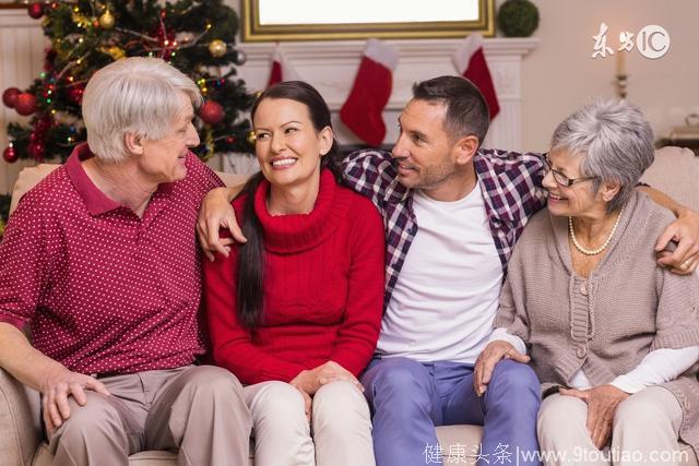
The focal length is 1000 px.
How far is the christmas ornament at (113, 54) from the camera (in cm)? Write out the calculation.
Opposite edges: (101, 52), (124, 50)
True size: about 8.6 cm
Apparent size = sqrt((124 - 101)^2 + (52 - 50)^2) = 23 px
Distance = focal length * true size / apparent size = 1000 * 8.6 / 23 = 373.9 cm
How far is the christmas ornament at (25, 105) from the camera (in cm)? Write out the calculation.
Opposite edges: (25, 91), (25, 116)
True size: about 9.5 cm
Apparent size = 116 - 91 = 25 px
Distance = focal length * true size / apparent size = 1000 * 9.5 / 25 = 380.0 cm
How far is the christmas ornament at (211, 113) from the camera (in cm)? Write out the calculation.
Opposite edges: (199, 112), (224, 113)
True size: about 9.7 cm
Apparent size = sqrt((224 - 199)^2 + (113 - 112)^2) = 25 px
Distance = focal length * true size / apparent size = 1000 * 9.7 / 25 = 388.0 cm
